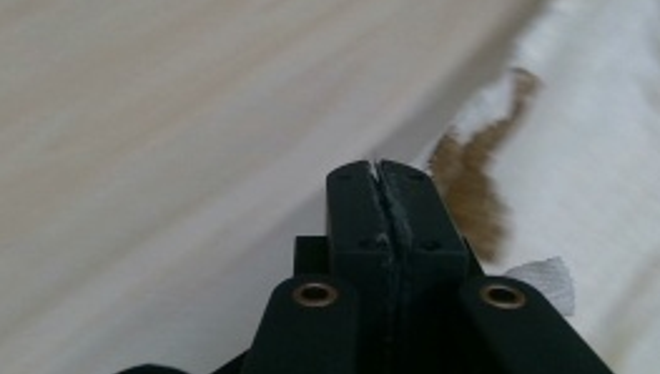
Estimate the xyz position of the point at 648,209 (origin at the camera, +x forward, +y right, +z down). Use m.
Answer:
(0.195, 0.114, 0.008)

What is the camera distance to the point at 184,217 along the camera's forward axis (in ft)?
0.605

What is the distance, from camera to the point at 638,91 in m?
0.221

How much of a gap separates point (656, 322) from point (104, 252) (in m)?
0.179

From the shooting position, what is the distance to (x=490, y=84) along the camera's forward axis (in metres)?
0.218

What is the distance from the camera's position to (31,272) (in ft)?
0.567

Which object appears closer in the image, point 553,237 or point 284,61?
point 553,237

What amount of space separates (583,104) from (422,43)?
0.068m

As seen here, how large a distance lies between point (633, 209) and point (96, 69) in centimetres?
20.8

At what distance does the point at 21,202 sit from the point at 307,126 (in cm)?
10.2

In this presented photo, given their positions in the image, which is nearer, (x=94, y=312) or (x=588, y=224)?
(x=94, y=312)

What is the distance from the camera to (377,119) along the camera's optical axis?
0.208 meters

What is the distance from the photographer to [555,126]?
20.9cm

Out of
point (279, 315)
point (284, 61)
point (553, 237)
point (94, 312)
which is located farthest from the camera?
point (284, 61)

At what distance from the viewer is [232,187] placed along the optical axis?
0.191 m

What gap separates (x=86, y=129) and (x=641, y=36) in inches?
9.14

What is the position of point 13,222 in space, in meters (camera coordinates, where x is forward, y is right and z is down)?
(0.180, -0.105, 0.012)

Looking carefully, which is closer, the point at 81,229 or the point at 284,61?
the point at 81,229

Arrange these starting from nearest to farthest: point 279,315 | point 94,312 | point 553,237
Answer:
point 279,315
point 94,312
point 553,237

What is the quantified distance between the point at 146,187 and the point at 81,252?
30 millimetres

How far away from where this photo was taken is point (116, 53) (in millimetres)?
216

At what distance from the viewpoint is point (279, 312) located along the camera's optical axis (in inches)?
2.83

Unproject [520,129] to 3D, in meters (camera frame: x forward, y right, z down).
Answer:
(0.207, 0.072, -0.022)
